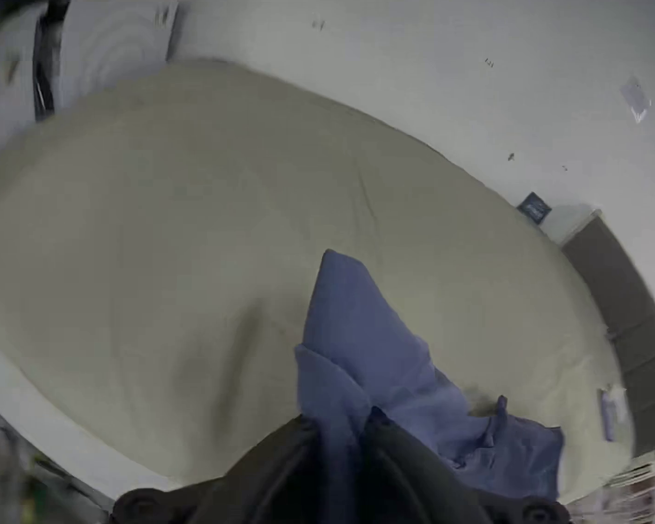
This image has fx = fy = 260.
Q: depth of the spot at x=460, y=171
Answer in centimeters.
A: Around 96.0 centimeters.
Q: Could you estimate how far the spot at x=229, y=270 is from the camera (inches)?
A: Around 11.4 inches.
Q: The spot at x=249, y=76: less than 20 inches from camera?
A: No.
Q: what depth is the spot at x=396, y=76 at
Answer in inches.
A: Around 34.3 inches.
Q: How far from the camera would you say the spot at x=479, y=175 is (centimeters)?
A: Around 105.9 centimeters.
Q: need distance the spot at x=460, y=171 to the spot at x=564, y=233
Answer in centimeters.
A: Around 80.2 centimeters.
